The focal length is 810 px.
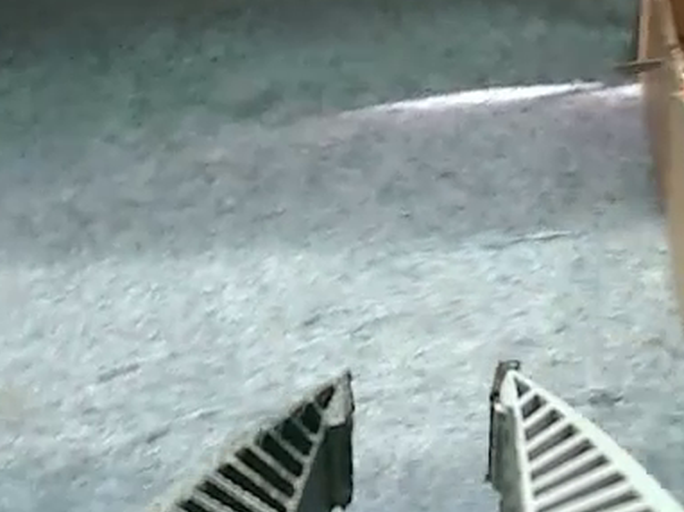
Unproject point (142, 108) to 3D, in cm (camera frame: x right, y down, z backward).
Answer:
(-8.0, -6.0, -33.6)

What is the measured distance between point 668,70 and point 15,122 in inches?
9.84

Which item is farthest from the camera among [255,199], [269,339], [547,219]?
[255,199]

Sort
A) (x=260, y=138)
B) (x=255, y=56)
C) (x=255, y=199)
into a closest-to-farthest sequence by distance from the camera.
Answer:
1. (x=255, y=199)
2. (x=260, y=138)
3. (x=255, y=56)

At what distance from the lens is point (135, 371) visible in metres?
0.252

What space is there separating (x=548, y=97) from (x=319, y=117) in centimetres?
9.1

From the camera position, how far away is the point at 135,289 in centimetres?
27.3

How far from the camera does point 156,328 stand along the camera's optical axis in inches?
10.30

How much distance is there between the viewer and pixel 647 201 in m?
0.275

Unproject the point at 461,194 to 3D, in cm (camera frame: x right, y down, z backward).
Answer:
(4.3, -2.2, -28.6)

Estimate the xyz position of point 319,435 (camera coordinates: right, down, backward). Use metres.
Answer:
(-0.003, 0.026, -0.117)

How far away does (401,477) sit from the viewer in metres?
0.219

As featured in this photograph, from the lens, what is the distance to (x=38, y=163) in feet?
1.047

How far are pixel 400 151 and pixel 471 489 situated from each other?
0.450ft

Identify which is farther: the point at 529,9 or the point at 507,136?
the point at 529,9

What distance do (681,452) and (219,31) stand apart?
10.26 inches

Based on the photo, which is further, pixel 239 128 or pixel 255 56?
pixel 255 56

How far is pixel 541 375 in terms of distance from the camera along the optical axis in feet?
0.768

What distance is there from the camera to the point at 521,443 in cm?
10.8

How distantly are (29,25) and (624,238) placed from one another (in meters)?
0.281

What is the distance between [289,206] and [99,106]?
103 mm

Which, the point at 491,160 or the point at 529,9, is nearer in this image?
the point at 491,160

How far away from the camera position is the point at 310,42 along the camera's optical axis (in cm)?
35.4
